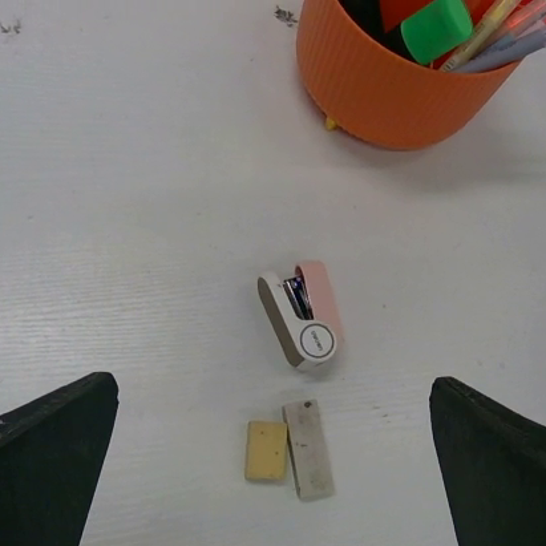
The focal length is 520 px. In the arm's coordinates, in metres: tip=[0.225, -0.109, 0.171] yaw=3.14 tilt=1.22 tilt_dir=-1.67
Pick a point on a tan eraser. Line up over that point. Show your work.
Tan eraser: pixel (266, 451)
Where the gripper would land: (215, 441)
Error right in the image ≈ 0.028 m
Error up in the image ≈ -0.006 m
Image right, in the arm's axes = (cos(yaw), sin(yaw)) = (cos(3.14), sin(3.14)) = (-1.000, 0.002)
Image up, in the arm's axes = (-sin(yaw), cos(yaw)) = (-0.002, -1.000)
Move = error right * image right + error up * image up = 0.028 * (-1.000, 0.002) + (-0.006) * (-0.002, -1.000) = (-0.028, 0.006) m
Target = tip + move = (0.225, -0.109) + (-0.028, 0.006) = (0.197, -0.103) m
Length of the move = sqrt((-0.028)^2 + 0.006^2) = 0.029 m
Lined up before moving (within 0.02 m)? 0.029 >= 0.02, so no
